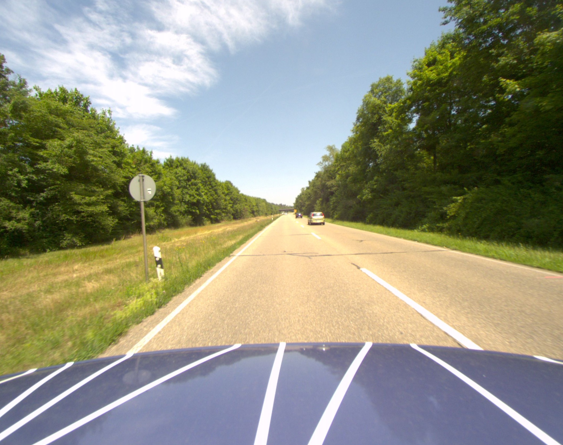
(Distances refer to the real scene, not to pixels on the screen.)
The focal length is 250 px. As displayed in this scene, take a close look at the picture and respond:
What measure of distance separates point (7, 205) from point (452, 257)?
21.6 meters

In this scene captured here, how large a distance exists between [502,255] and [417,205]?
610 inches

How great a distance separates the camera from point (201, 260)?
9.51 meters

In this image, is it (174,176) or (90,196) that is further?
(174,176)

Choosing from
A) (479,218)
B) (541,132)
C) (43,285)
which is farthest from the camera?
(479,218)

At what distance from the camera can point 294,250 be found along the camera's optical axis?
1111 centimetres

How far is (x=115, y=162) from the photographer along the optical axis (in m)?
27.0

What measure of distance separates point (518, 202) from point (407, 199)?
10.8 meters

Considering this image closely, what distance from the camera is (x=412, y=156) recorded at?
27644mm

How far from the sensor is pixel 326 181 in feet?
192

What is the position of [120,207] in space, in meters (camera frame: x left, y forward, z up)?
(15.13, 23.98, 1.40)

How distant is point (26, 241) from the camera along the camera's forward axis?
1844 centimetres

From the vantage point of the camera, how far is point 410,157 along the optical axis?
1101 inches

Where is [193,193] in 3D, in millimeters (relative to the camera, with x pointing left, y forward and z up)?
(16313, 47017, 5471)

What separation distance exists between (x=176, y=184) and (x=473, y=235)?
138 ft

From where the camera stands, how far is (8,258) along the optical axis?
15.6m

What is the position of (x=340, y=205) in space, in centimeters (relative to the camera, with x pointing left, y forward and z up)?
(-1058, 4596, 306)

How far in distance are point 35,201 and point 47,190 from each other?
0.94 metres

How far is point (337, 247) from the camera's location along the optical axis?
11735 millimetres

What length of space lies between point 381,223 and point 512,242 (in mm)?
13118

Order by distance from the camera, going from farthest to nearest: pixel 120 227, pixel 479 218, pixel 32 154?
1. pixel 120 227
2. pixel 32 154
3. pixel 479 218

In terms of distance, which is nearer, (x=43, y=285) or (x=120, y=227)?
(x=43, y=285)

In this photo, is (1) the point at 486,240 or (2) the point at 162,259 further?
(1) the point at 486,240
